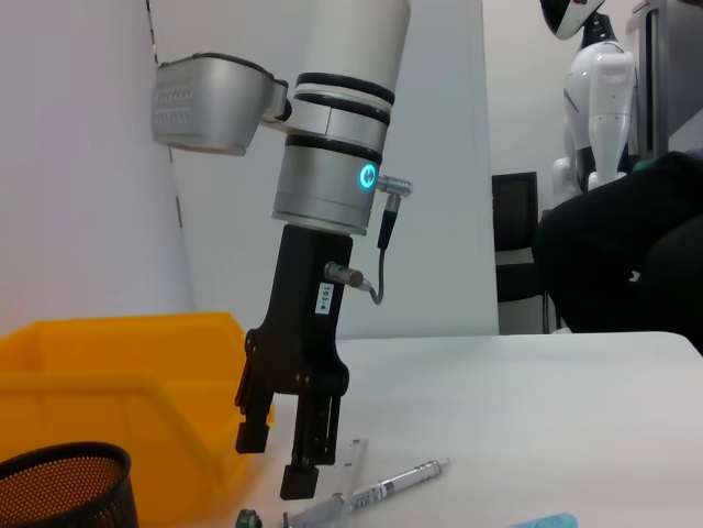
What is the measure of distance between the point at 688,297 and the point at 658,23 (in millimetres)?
1082

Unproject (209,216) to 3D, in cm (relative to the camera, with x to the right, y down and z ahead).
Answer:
(-17.4, -6.5, 87.0)

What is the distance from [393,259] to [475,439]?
0.324m

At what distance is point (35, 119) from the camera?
2.029 ft

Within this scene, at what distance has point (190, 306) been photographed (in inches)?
35.36

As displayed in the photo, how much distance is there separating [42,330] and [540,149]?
7.961ft

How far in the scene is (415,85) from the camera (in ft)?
2.574

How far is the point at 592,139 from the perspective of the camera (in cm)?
184.2

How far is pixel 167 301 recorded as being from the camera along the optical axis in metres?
0.841

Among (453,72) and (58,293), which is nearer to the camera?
(58,293)

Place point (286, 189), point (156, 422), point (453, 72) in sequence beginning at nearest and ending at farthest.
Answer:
point (286, 189) → point (156, 422) → point (453, 72)

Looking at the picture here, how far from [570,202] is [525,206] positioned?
1.476 meters

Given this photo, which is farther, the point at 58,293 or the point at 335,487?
the point at 58,293

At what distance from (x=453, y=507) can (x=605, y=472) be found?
0.118 metres

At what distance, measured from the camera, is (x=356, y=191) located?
372mm

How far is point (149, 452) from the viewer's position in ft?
1.483

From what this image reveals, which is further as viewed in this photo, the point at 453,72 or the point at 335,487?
the point at 453,72

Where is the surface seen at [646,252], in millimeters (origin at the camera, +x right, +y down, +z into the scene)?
(529, -24, 1180)

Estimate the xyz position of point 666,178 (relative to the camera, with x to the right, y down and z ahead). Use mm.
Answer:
(567, -154, 1188)

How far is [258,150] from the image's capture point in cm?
83.9

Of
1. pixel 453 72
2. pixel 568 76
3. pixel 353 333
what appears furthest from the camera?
pixel 568 76

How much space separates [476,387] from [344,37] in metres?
0.406

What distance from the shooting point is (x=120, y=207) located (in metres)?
0.747
